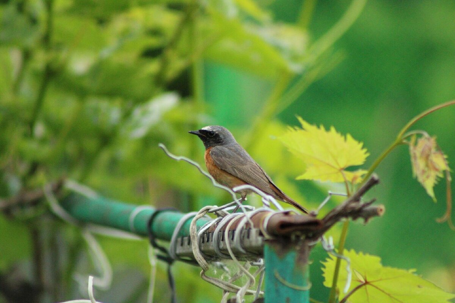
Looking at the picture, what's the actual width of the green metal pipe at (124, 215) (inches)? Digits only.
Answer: 1.1
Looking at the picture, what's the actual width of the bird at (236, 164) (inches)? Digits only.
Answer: 1.8
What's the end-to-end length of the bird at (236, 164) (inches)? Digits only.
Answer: 6.3
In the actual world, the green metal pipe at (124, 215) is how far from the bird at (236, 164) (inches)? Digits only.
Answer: 5.3
